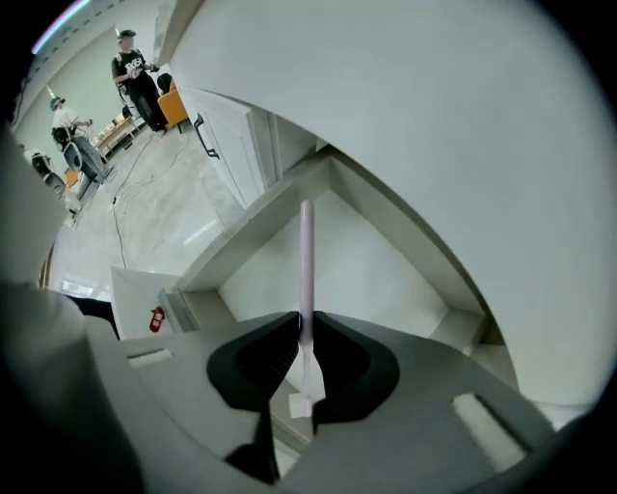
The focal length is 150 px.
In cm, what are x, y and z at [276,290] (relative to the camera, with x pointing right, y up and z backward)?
(-3.9, -5.5, -16.0)

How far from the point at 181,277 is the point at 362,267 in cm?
19.9

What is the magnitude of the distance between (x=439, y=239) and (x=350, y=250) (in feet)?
0.30

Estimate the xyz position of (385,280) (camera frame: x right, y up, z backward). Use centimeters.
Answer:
(8.7, -4.4, -15.6)

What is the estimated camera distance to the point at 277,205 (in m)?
0.14

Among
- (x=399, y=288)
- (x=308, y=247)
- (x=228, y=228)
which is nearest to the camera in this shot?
(x=308, y=247)

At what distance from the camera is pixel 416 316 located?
143 mm

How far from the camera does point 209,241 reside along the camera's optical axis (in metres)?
0.70

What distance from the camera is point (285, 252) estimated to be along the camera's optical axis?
0.17m

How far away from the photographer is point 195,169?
0.89m

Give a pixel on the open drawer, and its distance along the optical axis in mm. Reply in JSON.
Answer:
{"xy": [254, 229], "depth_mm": 139}

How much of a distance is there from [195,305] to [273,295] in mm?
87

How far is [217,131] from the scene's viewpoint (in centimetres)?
19.0

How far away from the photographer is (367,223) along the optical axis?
0.17m

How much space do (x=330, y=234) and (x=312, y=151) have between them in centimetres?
9.9

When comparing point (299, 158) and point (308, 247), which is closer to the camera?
point (308, 247)

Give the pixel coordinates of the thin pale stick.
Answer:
(307, 260)

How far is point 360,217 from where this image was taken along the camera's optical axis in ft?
0.56
